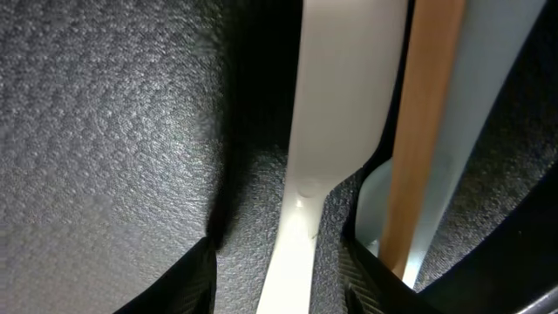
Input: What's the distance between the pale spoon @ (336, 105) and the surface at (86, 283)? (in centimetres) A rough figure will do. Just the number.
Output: 12
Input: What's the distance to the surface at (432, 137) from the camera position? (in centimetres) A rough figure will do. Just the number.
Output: 7
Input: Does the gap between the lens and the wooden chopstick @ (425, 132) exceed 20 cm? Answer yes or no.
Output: no
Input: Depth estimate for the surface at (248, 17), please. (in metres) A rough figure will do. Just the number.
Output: 0.06
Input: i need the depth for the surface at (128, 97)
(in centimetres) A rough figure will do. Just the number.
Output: 7
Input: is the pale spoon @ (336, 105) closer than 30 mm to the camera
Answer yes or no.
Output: no
